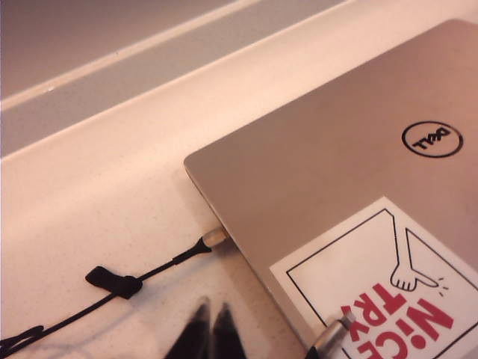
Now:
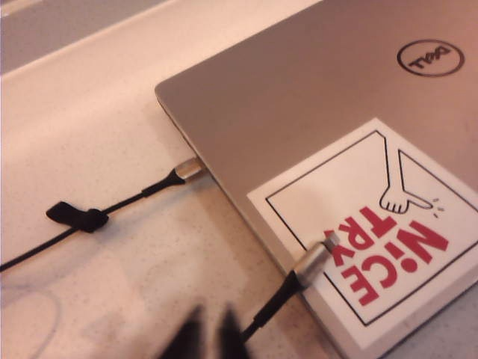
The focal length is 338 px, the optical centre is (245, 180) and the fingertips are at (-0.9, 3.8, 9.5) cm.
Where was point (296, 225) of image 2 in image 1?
[315, 299]
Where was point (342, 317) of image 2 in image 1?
out of view
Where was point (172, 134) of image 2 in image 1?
[198, 201]
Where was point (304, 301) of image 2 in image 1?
out of view
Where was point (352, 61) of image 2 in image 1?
[361, 140]
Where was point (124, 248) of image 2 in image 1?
[156, 313]
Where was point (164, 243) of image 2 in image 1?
[192, 309]
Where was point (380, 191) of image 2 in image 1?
[390, 269]
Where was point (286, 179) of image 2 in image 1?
[304, 254]
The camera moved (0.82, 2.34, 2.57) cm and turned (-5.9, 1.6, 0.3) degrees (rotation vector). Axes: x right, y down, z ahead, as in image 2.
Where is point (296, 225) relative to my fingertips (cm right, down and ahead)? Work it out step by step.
Match in image 1: (315, 299)
Lens distortion: small
With the camera's turn undone = (315, 299) rotated by (5.9, -1.6, -0.3) degrees = (304, 260)
Disparity in y = 260 − 225 = 35 px
Pixels from centre = 260 − 180 = 80 px
Depth = (focal length × move down − pixels from centre × move ahead) / disparity = (338 × 2.34 − 80 × 2.57) / 35 = (790.92 − 205.6) / 35 = 585.32 / 35 = 16.7 cm
Right of the camera = (x − centre x) × depth / focal length = (296 − 245) × 16.7 / 338 = 2.5 cm
Down from the camera = (y − centre y) × depth / focal length = (225 − 180) × 16.7 / 338 = 2.2 cm
From the fingertips = (right, down, depth) − fingertips = (2.5, 2.2, 16.7) − (-0.9, 3.8, 9.5) = (3.4, -1.6, 7.2) cm
Between the fingers? no
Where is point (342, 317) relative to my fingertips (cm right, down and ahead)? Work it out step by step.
Match in image 1: out of view, so can't triangulate
Depth ≈ 13.9 cm
Right of the camera = (x − centre x) × depth / focal length = (342 − 245) × 13.9 / 338 = 4.0 cm
Down from the camera = (y − centre y) × depth / focal length = (317 − 180) × 13.9 / 338 = 5.6 cm
From the fingertips = (right, down, depth) − fingertips = (4.0, 5.6, 13.9) − (-0.9, 3.8, 9.5) = (4.9, 1.8, 4.4) cm
Between the fingers? no
